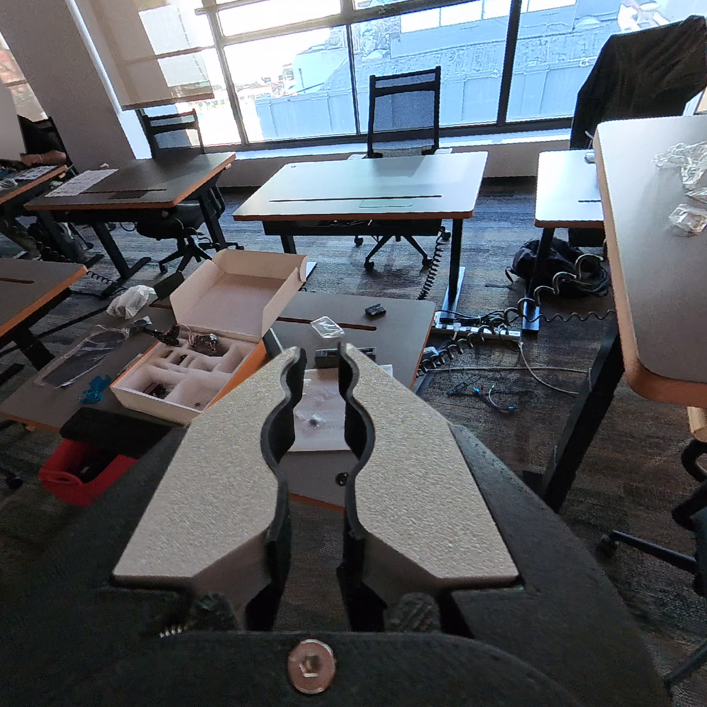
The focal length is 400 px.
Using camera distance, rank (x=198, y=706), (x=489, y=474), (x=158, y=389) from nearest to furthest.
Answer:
(x=198, y=706)
(x=489, y=474)
(x=158, y=389)

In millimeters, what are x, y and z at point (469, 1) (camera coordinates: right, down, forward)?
(801, -2493, 3196)

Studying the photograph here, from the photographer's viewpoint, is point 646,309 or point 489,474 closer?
point 489,474

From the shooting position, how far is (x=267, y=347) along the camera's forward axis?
1.183 m

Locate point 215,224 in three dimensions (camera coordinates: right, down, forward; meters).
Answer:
(-0.928, -0.826, 2.661)

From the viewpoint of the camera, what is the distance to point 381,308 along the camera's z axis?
1311 millimetres

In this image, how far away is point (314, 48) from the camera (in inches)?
143.01

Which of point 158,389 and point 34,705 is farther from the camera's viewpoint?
point 158,389

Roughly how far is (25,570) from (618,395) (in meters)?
2.585

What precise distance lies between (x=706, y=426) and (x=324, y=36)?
13.668ft

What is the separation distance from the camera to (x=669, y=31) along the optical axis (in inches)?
95.56

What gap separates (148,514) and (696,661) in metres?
1.456

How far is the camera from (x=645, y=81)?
8.203 feet

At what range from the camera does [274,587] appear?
1167 millimetres

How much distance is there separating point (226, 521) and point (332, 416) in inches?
36.97

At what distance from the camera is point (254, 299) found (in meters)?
1.291

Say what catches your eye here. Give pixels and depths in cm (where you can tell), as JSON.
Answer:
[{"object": "foam insert", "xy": [192, 390], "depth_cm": 107.8}, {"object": "black mesh office chair", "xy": [402, 114]}, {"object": "low dark bench", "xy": [394, 321], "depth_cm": 127.3}]

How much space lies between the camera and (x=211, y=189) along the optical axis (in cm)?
285.7
